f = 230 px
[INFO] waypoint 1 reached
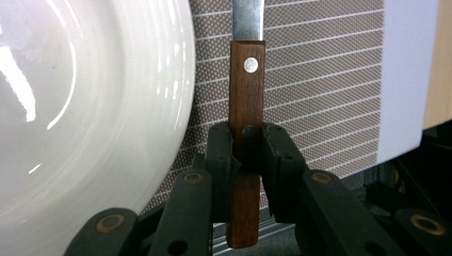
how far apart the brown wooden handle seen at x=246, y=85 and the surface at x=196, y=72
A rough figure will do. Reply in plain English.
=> Best guess: 6 cm.
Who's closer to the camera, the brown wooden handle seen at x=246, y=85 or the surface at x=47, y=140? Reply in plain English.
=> The brown wooden handle seen at x=246, y=85 sits closer.
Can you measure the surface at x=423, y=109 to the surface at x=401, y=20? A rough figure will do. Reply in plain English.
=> Roughly 9 cm.
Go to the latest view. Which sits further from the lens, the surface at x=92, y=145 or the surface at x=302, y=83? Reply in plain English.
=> The surface at x=302, y=83, I'd say.
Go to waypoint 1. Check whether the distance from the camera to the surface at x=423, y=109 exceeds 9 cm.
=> Yep.
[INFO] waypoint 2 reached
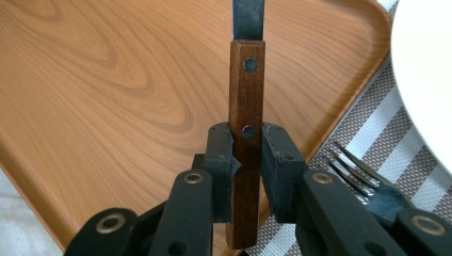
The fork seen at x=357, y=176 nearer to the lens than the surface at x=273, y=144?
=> Nope.
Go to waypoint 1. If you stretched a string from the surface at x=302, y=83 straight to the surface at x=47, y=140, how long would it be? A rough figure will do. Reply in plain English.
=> My estimate is 15 cm.
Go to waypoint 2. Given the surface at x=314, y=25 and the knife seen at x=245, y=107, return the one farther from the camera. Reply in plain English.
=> That's the surface at x=314, y=25.
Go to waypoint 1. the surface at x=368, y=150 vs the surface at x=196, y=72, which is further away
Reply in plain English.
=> That's the surface at x=368, y=150.
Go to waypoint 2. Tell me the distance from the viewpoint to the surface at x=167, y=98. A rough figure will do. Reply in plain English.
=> Close to 18 cm.
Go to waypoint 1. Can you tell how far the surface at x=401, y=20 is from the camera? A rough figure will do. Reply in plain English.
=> 18 cm.
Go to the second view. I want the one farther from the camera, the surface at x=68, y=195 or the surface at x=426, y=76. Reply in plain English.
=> The surface at x=68, y=195 is the more distant one.
